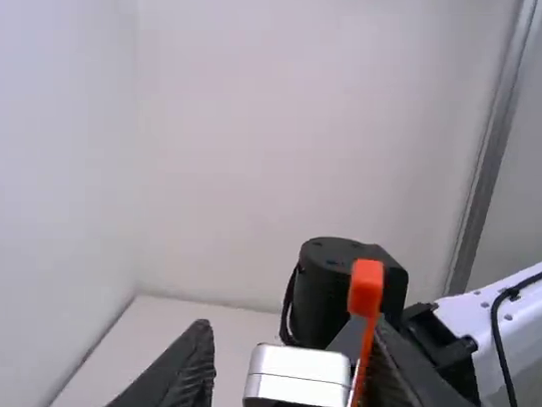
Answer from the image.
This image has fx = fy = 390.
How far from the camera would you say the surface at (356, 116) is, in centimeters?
about 86.6 centimeters
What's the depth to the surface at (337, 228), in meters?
about 0.948 meters
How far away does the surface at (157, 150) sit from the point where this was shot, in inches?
about 36.7 inches
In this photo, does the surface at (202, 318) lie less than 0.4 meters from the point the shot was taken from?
no
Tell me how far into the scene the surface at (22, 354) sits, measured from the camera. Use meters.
about 0.624 meters
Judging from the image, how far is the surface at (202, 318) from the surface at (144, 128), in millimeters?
about 477 millimeters
